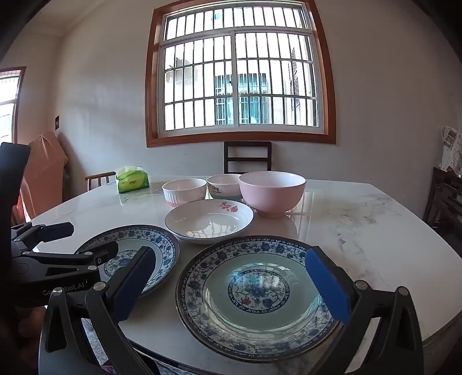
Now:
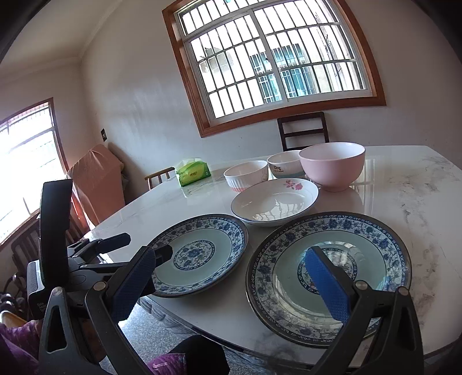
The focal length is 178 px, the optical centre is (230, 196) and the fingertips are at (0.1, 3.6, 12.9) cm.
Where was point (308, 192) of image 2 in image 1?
[243, 215]
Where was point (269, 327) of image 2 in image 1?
[201, 341]
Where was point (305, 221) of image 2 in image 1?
[237, 243]
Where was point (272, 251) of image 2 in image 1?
[203, 267]
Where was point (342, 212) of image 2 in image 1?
[275, 236]
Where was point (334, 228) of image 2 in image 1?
[266, 251]
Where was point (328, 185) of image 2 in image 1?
[264, 211]
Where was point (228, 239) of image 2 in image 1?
[159, 252]
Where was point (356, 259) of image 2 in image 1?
[289, 281]
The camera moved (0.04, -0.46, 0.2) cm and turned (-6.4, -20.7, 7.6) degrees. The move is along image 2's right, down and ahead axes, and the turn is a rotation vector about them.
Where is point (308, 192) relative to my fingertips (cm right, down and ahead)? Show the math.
Same point in image 1: (243, 215)
Lens distortion: small
Without the rotation = (243, 215) rotated by (6.4, 20.7, -7.6) degrees = (314, 189)
Parallax in x = 314 - 308 = 6 px, too small to triangulate
Depth by eye ~ 32.8 cm
Right of the camera ~ 15.6 cm
Down from the camera ~ -0.8 cm
Offset = (right, down, depth) - fingertips = (15.6, -0.8, 32.8) - (0.1, 3.6, 12.9) = (15.5, -4.4, 19.9) cm
If I closed now, would that point be between the fingertips? no
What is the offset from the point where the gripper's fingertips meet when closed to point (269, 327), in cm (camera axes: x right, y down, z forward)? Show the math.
Same point in image 1: (201, 341)
Lens distortion: too large to triangulate
Depth by eye ~ 11.6 cm
Right of the camera ~ 3.3 cm
Down from the camera ~ 11.0 cm
Offset = (right, down, depth) - fingertips = (3.3, 11.0, 11.6) - (0.1, 3.6, 12.9) = (3.2, 7.4, -1.3) cm
If I closed now, would that point be between the fingertips? no
